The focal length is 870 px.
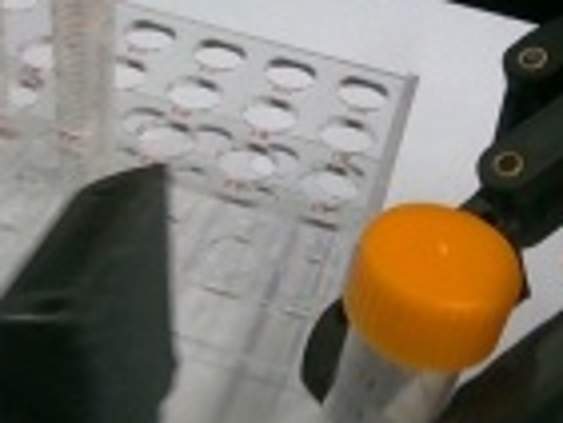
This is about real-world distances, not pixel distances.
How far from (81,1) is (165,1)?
0.23 m

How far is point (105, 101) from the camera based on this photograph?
243mm

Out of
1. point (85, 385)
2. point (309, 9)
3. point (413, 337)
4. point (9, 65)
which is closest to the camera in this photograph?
point (85, 385)

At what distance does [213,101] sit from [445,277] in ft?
0.58

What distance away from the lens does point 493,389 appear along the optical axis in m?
0.12

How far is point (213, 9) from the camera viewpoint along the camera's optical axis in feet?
1.42

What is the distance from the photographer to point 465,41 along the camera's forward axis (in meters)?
0.45

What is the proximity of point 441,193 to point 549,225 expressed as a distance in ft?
0.67

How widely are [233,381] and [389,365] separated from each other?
0.17 m

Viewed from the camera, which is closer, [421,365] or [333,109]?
[421,365]

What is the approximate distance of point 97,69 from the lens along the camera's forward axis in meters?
0.23

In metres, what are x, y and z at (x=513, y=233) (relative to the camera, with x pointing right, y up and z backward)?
(0.040, -0.004, -0.149)

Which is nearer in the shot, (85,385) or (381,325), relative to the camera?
(85,385)

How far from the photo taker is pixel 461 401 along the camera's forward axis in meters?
0.12

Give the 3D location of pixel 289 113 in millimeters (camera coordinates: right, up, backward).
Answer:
(3, 30, -266)

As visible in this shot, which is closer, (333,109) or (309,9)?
(333,109)

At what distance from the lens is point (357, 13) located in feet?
1.47

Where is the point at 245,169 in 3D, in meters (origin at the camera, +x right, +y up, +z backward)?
(-0.010, 0.012, -0.242)

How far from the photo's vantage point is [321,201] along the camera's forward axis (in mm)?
236

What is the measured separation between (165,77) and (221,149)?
3.6 cm

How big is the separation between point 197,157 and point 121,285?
0.16 meters

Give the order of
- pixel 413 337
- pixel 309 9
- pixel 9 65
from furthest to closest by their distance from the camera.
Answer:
pixel 309 9
pixel 9 65
pixel 413 337

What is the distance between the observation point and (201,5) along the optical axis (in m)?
0.43
